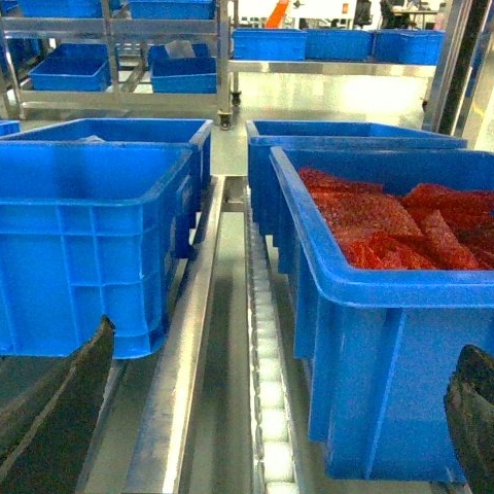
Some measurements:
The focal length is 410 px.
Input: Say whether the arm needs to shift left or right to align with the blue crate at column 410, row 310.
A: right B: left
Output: A
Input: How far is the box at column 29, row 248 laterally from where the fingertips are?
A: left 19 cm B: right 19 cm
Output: A
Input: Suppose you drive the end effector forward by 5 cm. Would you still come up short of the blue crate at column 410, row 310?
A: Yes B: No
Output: A
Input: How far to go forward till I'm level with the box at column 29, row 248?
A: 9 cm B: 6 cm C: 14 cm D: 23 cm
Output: D
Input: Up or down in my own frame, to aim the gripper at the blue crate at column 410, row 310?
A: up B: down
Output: B
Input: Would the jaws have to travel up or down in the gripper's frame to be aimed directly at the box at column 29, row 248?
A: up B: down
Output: B
